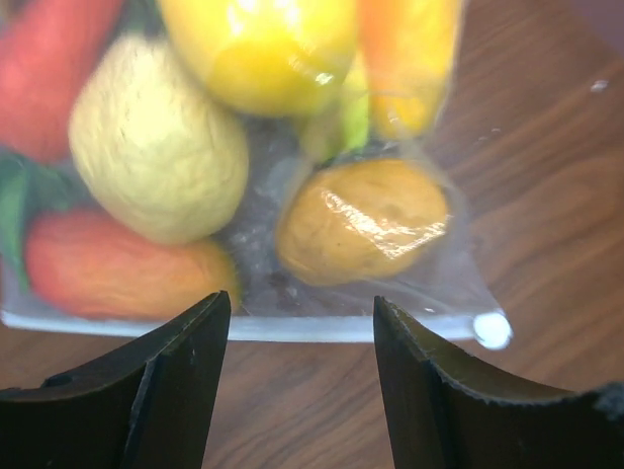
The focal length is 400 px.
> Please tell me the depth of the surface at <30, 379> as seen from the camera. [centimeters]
23.8 centimeters
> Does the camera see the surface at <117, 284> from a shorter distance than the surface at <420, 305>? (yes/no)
yes
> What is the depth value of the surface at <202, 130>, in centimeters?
14.8 centimeters
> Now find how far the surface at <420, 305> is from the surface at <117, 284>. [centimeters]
17.0 centimeters
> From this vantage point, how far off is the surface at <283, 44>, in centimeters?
12.4 centimeters
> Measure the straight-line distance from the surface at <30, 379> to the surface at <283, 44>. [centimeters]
24.5 centimeters
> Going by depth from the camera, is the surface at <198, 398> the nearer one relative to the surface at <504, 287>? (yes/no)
yes
